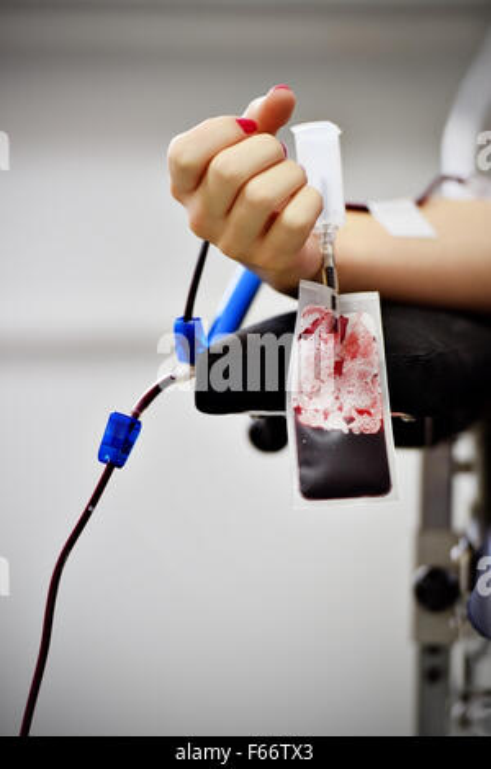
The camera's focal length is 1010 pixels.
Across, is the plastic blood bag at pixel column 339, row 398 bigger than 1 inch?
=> yes
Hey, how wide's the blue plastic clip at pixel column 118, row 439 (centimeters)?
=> 1.9
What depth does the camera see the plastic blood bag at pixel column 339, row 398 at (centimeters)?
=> 56.1
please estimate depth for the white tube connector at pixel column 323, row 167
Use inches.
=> 21.8
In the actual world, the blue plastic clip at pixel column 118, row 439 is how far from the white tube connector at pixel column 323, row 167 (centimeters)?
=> 19.5
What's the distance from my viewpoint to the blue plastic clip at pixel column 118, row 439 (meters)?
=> 0.592
